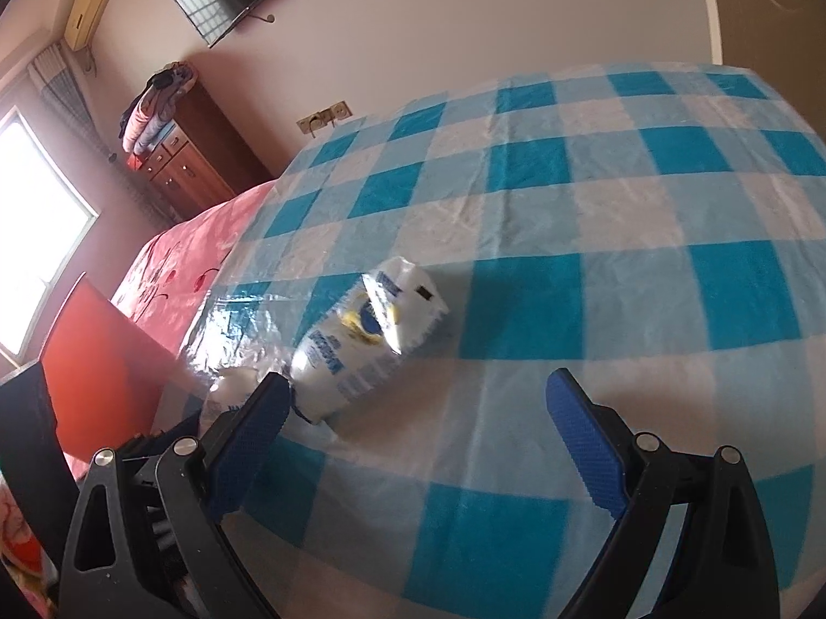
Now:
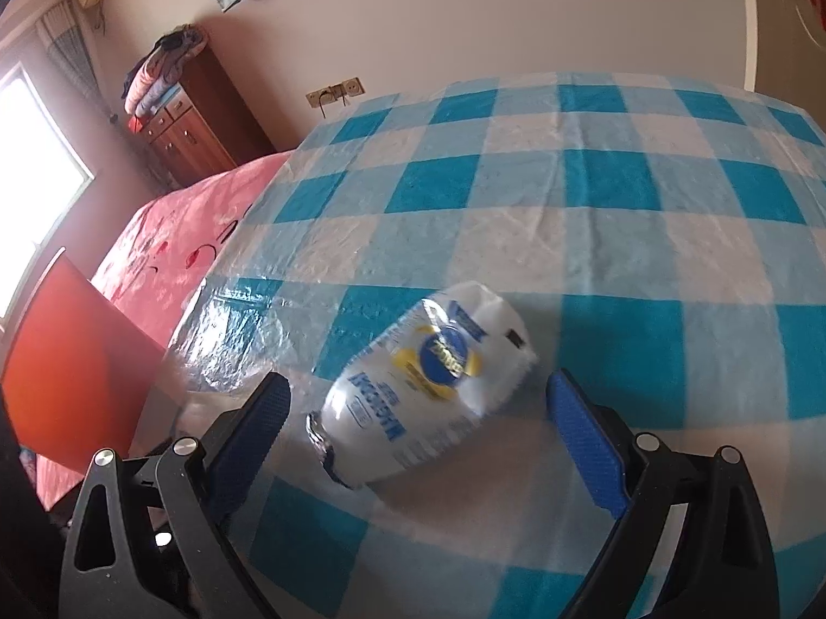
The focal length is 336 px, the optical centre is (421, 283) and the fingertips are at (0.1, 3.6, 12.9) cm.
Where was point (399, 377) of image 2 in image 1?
[344, 331]
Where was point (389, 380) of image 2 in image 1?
[336, 333]
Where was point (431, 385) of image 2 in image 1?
[367, 335]
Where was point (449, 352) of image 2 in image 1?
[378, 309]
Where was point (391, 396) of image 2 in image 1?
[335, 343]
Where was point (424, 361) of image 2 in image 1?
[363, 319]
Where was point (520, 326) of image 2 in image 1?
[429, 284]
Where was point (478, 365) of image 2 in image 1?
[396, 314]
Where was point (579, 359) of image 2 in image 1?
[486, 309]
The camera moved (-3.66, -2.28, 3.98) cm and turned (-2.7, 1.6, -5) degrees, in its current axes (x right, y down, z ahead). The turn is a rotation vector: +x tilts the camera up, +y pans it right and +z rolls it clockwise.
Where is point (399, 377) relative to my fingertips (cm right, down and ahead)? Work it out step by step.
Same point in image 1: (344, 331)
Lens distortion: small
With the camera's turn undone = (344, 331) rotated by (2.7, -1.6, 5) degrees = (331, 308)
Disparity in y = 308 - 377 = -69 px
Pixels from centre = 308 - 283 = 25 px
Depth = (focal length × move down - pixels from centre × move ahead) / disparity = (336 × (-2.28) - 25 × 3.98) / (-69) = (-766.08 - 99.5) / (-69) = -865.58 / (-69) = 12.5 cm
Right of the camera = (x - centre x) × depth / focal length = (399 - 421) × 12.5 / 336 = -0.8 cm
Down from the camera = (y - centre y) × depth / focal length = (377 - 283) × 12.5 / 336 = 3.5 cm
From the fingertips = (right, down, depth) - fingertips = (-0.8, 3.5, 12.5) - (0.1, 3.6, 12.9) = (-0.9, -0.1, -0.4) cm
Between the fingers? yes
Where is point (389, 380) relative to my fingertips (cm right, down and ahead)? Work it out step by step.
Same point in image 1: (336, 333)
Lens distortion: small
With the camera's turn undone = (336, 333) rotated by (2.7, -1.6, 5) degrees = (323, 309)
Disparity in y = 309 - 380 = -71 px
Pixels from centre = 309 - 283 = 26 px
Depth = (focal length × move down - pixels from centre × move ahead) / disparity = (336 × (-2.28) - 26 × 3.98) / (-71) = (-766.08 - 103.48) / (-71) = -869.56 / (-71) = 12.2 cm
Right of the camera = (x - centre x) × depth / focal length = (389 - 421) × 12.2 / 336 = -1.2 cm
Down from the camera = (y - centre y) × depth / focal length = (380 - 283) × 12.2 / 336 = 3.5 cm
From the fingertips = (right, down, depth) - fingertips = (-1.2, 3.5, 12.2) - (0.1, 3.6, 12.9) = (-1.3, -0.1, -0.7) cm
Between the fingers? yes
